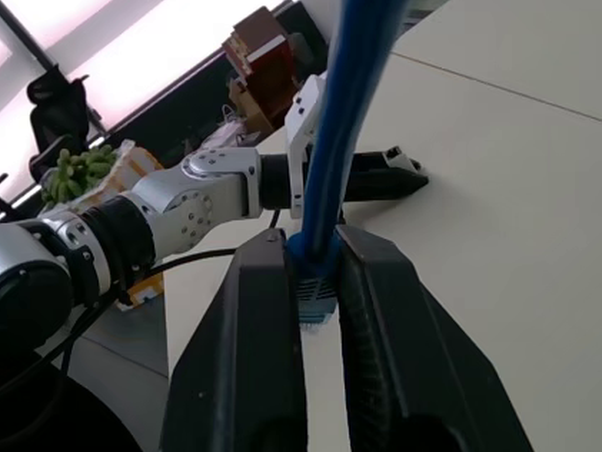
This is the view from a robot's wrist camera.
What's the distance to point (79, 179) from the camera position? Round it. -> 58 inches
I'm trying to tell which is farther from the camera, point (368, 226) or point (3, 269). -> Point (368, 226)
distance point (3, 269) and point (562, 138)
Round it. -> 16 inches
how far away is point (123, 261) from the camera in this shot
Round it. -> 15 inches
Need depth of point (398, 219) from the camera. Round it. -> 19 inches
